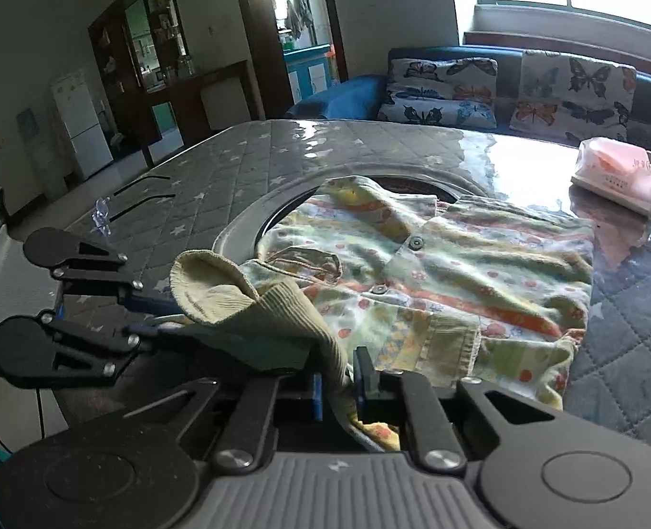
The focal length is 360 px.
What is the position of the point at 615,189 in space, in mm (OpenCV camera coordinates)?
(350, -93, 316)

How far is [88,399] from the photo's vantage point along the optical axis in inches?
9.82

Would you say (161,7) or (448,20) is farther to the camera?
(161,7)

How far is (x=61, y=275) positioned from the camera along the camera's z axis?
0.666ft

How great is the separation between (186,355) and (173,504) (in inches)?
9.90

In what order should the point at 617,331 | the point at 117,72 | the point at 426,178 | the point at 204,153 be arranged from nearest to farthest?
the point at 617,331, the point at 426,178, the point at 204,153, the point at 117,72

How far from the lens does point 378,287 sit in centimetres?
29.4

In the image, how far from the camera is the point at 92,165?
12.408 feet

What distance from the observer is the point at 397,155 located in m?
0.52

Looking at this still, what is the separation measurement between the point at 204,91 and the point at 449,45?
2246mm

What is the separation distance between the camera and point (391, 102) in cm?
170.9

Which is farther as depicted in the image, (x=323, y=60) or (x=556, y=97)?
(x=323, y=60)

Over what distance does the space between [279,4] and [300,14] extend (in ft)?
1.09

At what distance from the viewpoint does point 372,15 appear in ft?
5.92

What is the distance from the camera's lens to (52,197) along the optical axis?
3675 millimetres

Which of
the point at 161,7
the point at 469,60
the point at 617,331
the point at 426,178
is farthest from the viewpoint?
the point at 161,7

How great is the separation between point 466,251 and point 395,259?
67 mm

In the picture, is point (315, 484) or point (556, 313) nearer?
point (315, 484)

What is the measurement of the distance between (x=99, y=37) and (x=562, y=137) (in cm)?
536.7

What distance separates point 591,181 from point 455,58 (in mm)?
1670

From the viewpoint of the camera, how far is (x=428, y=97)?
165.8 cm

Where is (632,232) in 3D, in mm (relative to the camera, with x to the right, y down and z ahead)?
(338, -37, 282)

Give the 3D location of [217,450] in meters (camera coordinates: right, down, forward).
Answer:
(-0.020, 0.034, 0.057)
